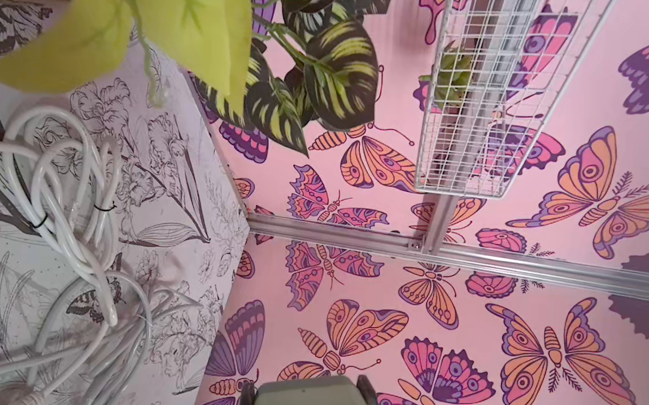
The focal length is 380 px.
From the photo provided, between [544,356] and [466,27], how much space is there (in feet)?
1.901

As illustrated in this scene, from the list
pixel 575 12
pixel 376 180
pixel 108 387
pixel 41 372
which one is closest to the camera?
pixel 41 372

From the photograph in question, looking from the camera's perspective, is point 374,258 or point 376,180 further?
point 374,258

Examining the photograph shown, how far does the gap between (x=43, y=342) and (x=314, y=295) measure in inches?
21.20

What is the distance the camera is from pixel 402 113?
58.0 centimetres

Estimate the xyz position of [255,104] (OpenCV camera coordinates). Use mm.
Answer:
(-49, -62, 266)

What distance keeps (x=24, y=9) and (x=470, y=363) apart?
2.579 ft

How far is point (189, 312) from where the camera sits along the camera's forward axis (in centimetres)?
61.0

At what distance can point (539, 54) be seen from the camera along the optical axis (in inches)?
18.69

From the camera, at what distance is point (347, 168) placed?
696 millimetres

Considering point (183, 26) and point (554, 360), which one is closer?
point (183, 26)

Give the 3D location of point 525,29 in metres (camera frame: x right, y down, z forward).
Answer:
(0.197, -0.159, 0.417)

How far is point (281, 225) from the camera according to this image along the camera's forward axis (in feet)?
2.840

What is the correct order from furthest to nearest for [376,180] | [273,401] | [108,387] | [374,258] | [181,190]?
[374,258] → [376,180] → [181,190] → [108,387] → [273,401]

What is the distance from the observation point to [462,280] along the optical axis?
0.798m

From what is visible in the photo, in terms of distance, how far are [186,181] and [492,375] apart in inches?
24.74

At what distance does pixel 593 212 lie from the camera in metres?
0.658

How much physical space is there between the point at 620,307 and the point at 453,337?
1.032 feet

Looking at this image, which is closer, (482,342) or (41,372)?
(41,372)

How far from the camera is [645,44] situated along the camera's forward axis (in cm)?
45.0

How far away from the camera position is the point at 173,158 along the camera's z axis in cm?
52.8

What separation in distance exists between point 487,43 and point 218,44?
37.6 centimetres

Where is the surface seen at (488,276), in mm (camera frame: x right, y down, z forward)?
(334, 146, 801)
